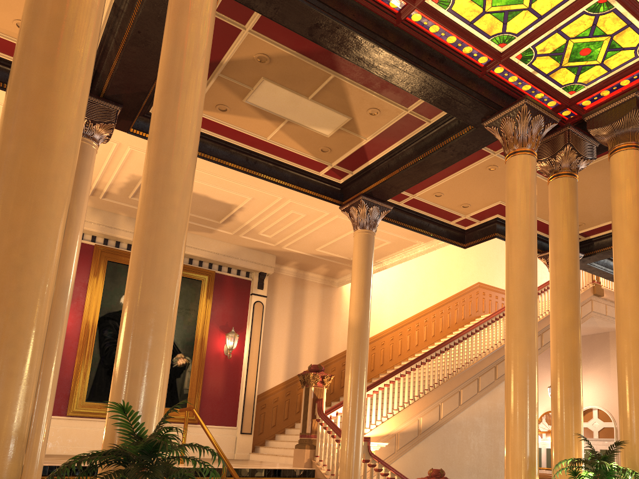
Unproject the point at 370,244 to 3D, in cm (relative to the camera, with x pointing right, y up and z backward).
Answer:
(83, -8, -895)

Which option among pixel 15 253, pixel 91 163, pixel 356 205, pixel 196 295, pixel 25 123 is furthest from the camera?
pixel 196 295

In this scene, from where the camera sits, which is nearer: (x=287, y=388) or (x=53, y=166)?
(x=53, y=166)

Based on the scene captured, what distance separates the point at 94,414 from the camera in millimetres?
10529

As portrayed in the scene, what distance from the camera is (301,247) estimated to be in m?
12.6

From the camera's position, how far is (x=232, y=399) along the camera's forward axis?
12.0m

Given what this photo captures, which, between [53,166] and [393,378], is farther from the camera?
[393,378]

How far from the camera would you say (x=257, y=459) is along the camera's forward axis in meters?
11.4

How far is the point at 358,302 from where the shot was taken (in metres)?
8.57

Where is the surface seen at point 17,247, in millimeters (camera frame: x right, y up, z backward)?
(-1361, -49, -2601)

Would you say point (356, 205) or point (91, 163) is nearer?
point (91, 163)

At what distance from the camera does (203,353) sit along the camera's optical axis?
472 inches

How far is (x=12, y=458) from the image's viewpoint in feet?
7.74

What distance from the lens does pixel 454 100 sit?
658cm

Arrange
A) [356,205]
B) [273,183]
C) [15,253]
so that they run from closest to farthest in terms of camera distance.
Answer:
[15,253] → [356,205] → [273,183]

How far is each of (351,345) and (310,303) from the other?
582 cm

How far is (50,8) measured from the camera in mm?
3037

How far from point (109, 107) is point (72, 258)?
192 cm

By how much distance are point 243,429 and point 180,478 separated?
32.2 ft

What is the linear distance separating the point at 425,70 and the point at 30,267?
474 cm

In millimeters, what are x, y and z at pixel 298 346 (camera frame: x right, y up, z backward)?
(-517, -2698, -13577)

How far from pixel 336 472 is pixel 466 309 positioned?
1018cm

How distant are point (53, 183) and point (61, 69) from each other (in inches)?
23.0
